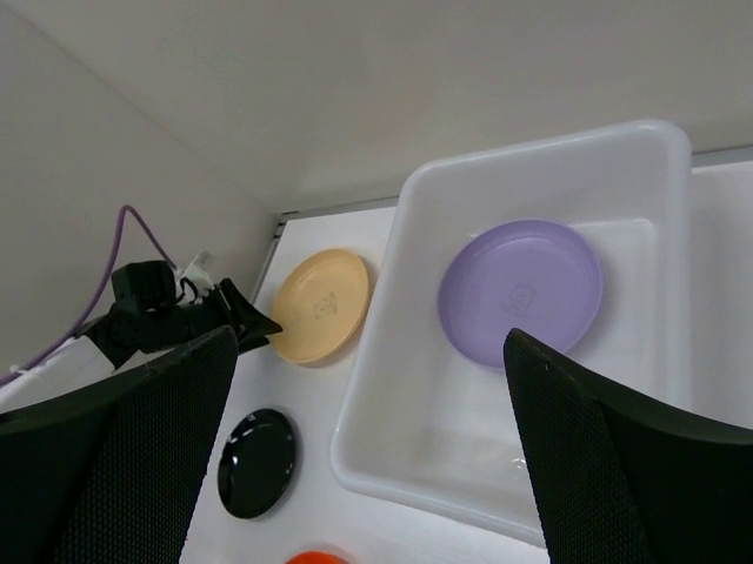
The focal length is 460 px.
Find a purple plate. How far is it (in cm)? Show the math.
Location: (530, 275)
Endpoints: (438, 312), (600, 271)
Apparent size = sqrt((600 - 438)**2 + (312 - 271)**2) = 167 px
Physical size ~ 19.4 cm
Depth = focal length * physical size / apparent size = 460 * 19.4 / 167 = 53.4 cm
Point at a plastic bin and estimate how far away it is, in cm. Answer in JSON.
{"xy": [425, 440], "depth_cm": 54.5}
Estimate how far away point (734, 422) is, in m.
0.400
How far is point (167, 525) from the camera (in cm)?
10.3
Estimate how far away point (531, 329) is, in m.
0.533
